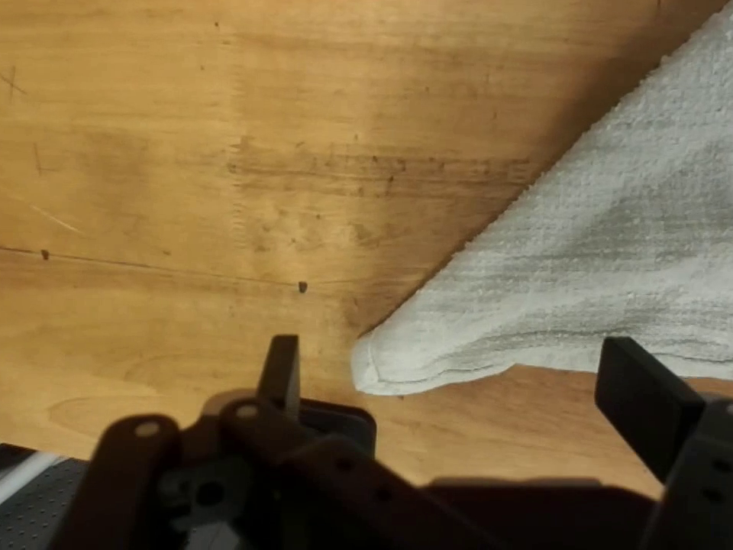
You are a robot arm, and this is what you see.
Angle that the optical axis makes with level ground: 65 degrees
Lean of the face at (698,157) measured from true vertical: 82 degrees
